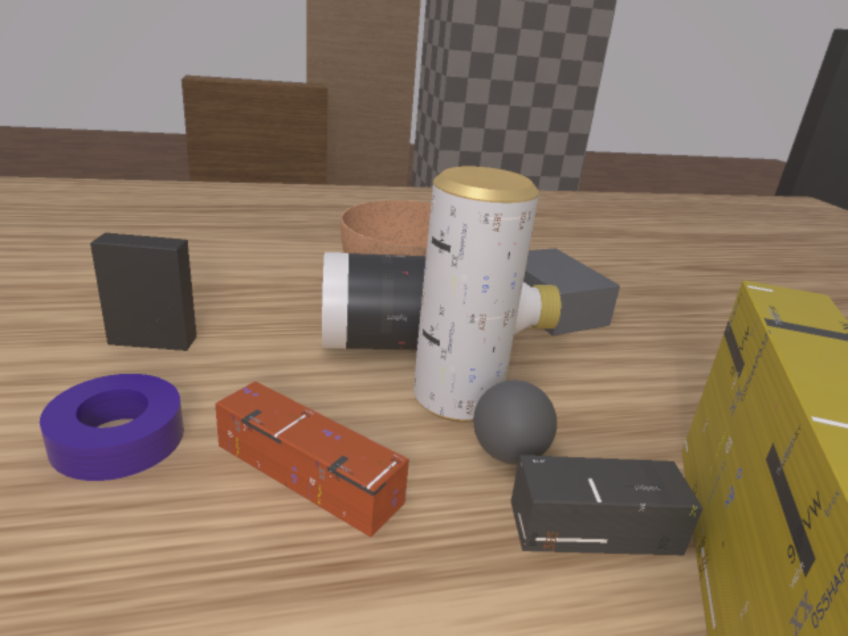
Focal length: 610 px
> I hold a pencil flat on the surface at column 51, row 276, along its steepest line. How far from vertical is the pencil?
Roughly 90 deg.
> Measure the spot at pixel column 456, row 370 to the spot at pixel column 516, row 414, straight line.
Roughly 46 mm.
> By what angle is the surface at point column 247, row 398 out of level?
Roughly 0 deg.
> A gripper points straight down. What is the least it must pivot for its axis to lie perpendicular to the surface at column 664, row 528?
Roughly 90 deg.
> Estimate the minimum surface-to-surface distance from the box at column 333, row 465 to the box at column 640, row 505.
Roughly 51 mm.
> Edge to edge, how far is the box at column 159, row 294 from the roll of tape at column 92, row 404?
Roughly 56 mm.
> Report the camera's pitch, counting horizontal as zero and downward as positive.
Roughly 27 deg.
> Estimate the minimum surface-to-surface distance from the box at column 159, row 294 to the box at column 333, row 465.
Roughly 90 mm.
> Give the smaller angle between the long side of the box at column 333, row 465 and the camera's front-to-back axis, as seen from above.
Roughly 59 deg.
